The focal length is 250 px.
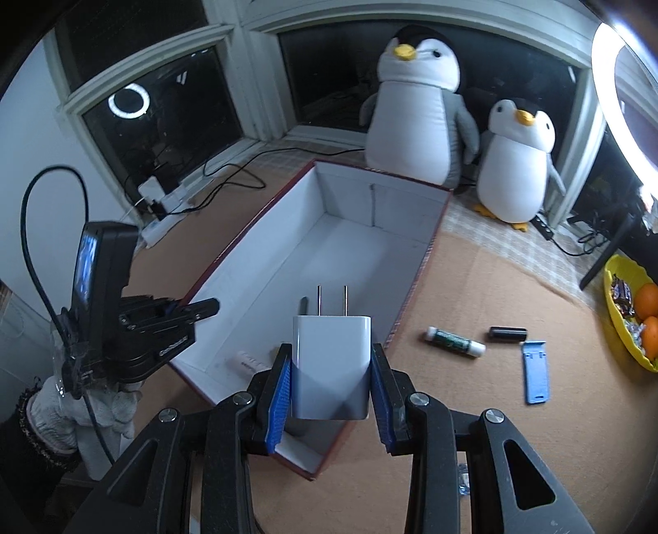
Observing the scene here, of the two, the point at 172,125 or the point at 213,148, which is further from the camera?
the point at 213,148

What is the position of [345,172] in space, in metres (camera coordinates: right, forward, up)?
(0.021, 0.312, 0.149)

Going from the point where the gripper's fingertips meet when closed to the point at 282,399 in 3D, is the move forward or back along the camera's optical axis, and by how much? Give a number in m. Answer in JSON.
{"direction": "back", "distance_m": 0.042}

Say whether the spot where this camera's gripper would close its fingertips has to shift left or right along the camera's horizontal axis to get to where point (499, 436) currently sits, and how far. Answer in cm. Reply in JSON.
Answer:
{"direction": "right", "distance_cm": 4.8}

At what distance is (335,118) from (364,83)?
0.425 metres

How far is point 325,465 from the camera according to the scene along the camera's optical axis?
5.29 inches

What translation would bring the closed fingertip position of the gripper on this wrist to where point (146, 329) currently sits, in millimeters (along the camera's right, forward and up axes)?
(-146, 31, 2)

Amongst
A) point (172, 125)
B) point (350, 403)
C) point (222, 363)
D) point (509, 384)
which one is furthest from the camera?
point (172, 125)

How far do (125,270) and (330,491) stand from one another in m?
0.260

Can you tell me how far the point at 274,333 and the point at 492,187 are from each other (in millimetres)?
381

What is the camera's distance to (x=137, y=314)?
0.188 m

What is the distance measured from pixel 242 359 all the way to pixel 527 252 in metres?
0.437

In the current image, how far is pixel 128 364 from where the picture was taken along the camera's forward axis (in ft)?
0.395

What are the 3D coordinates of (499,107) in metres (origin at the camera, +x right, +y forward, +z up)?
(0.243, 0.236, 0.256)

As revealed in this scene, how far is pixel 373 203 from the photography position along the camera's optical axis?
33.5 centimetres

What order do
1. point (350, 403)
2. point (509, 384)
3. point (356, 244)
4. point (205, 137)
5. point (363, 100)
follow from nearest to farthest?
point (350, 403) < point (509, 384) < point (356, 244) < point (205, 137) < point (363, 100)

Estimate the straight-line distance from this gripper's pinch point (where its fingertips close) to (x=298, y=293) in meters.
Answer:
0.201

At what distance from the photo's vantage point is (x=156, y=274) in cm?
38.9

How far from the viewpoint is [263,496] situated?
193 mm

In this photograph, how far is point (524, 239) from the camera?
0.329 metres

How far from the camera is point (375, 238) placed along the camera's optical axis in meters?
0.357

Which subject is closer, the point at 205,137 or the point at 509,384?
the point at 509,384

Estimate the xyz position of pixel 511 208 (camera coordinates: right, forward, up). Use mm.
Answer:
(284, 311, 121)

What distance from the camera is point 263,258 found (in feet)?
1.018

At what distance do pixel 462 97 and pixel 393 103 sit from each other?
0.399 ft

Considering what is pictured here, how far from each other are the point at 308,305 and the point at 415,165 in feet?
0.880

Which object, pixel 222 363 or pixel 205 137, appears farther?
pixel 205 137
